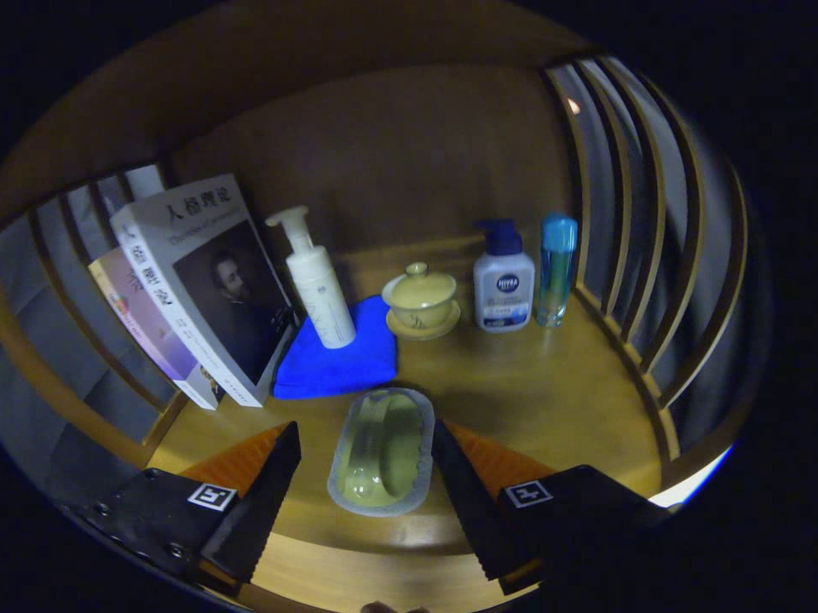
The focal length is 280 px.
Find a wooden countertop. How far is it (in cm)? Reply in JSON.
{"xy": [542, 400], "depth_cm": 19.5}
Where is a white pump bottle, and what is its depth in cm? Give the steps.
Pixel: (321, 285)
Opposite edges: (294, 287), (333, 270)
Size in the image = √((333 - 294)² + (287 - 270)²) = 43 px
Physical size ≈ 4.3 cm
Distance from the camera = focal length × physical size / size in the image = 280 × 4.3 / 43 = 28.0 cm
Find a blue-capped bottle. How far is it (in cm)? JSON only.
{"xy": [556, 267], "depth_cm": 21.7}
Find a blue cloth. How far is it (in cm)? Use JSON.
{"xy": [336, 358], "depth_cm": 28.0}
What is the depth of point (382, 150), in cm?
25.3
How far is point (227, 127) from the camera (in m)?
0.24
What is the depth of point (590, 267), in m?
0.25
